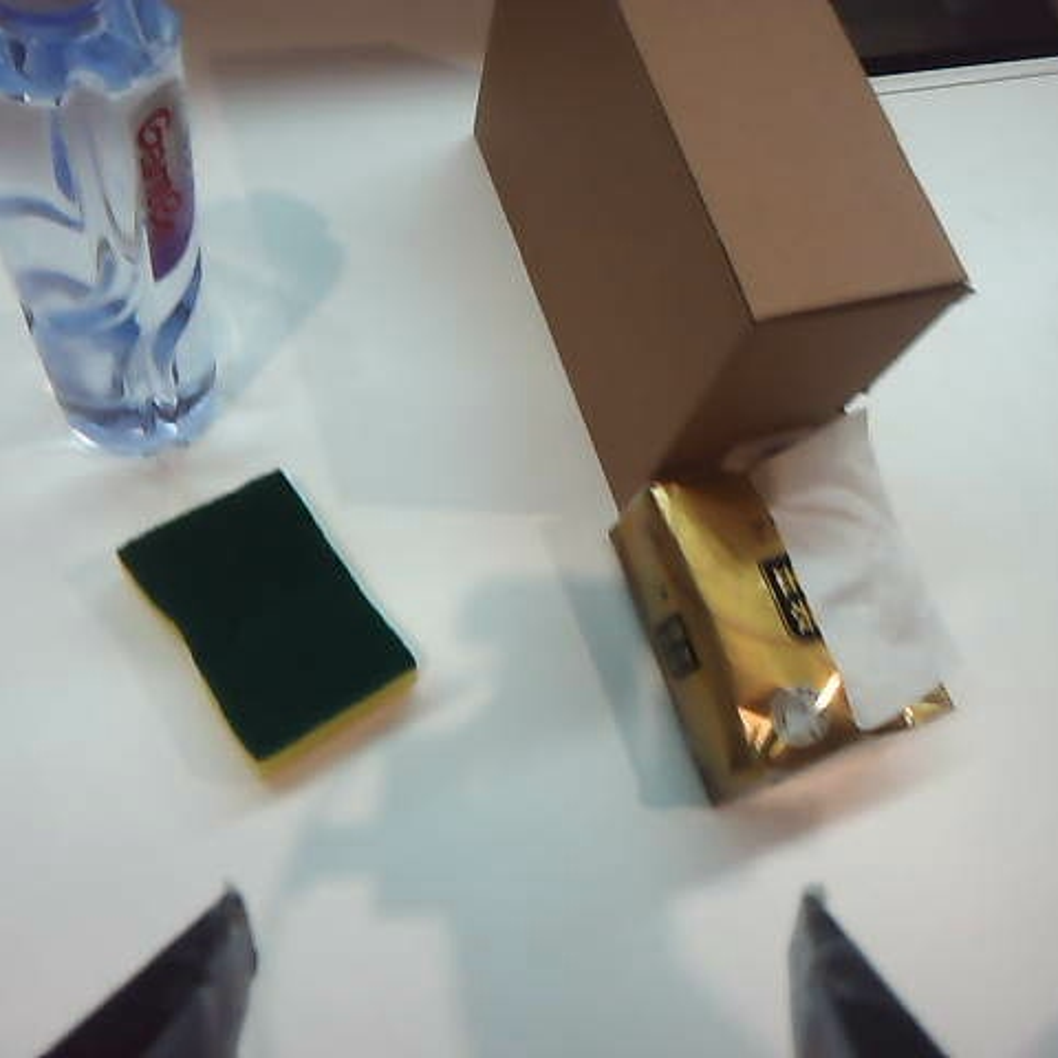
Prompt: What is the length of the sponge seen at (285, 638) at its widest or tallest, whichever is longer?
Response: approximately 100 mm

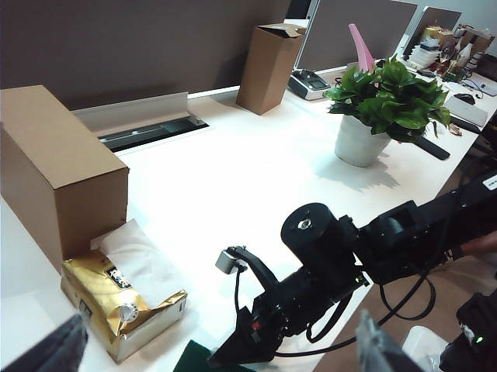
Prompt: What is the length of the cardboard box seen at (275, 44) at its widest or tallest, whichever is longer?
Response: approximately 260 mm

